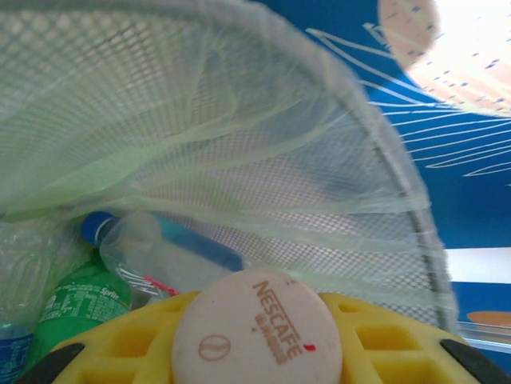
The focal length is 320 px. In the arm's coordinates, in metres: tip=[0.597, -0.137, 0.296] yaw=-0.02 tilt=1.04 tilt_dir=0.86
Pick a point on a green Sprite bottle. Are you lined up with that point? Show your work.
Green Sprite bottle: pixel (81, 306)
Spot straight below the gripper: (49, 293)
Gap right in the picture ≈ 0.015 m
Gap up in the picture ≈ -0.009 m
Picture right, in the arm's axes = (cos(yaw), sin(yaw)) = (cos(-0.02), sin(-0.02)) = (1.000, -0.020)
Picture up, in the arm's axes = (-sin(yaw), cos(yaw)) = (0.020, 1.000)
Move = gap right * picture right + gap up * picture up = 0.015 * (1.000, -0.020) + (-0.009) * (0.020, 1.000) = (0.015, -0.009) m
Goal = tip + move = (0.597, -0.137) + (0.015, -0.009) = (0.612, -0.146) m
Distance to move = sqrt(0.015^2 + (-0.009)^2) = 0.017 m
Lined up (within 0.02 m)? 0.017 < 0.02, so yes
